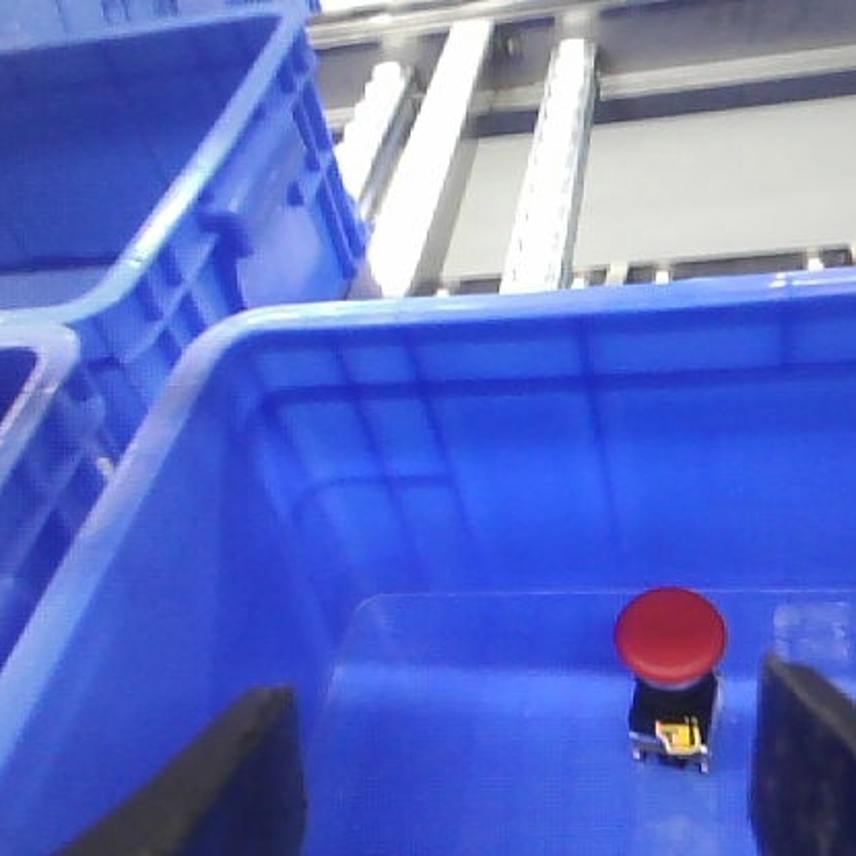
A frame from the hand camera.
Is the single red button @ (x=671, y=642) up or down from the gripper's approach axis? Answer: down
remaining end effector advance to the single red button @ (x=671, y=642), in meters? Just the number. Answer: 0.211
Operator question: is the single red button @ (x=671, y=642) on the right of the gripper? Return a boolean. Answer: true
